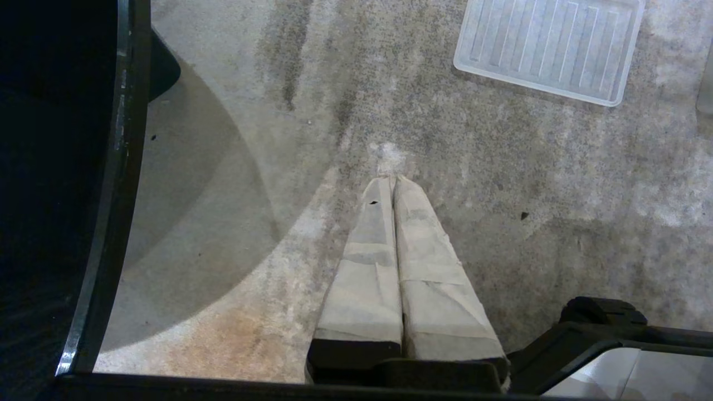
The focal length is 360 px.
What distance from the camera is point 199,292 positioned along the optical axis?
1.884ft

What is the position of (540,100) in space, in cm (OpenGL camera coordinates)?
(29.3, 16.9, -56.8)

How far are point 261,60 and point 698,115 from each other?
701 millimetres

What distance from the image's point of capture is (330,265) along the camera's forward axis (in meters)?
0.570

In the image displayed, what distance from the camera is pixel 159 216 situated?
579 millimetres

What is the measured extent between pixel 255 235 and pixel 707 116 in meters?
0.738

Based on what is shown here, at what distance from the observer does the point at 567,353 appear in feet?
1.121

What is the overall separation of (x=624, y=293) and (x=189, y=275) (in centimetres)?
69.1

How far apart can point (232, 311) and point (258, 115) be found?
31.7 centimetres

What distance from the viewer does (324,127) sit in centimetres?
57.5

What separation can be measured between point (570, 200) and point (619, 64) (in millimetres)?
229

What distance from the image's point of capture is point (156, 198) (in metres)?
0.580

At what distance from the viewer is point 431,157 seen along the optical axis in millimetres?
570

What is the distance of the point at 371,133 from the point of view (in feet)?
1.881

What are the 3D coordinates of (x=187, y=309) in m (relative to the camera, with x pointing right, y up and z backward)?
(-0.271, -0.166, -0.574)

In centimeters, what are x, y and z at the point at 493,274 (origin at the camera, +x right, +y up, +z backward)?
(21.7, -10.7, -56.5)

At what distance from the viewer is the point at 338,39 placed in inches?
22.75

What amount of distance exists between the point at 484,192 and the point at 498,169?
0.044m
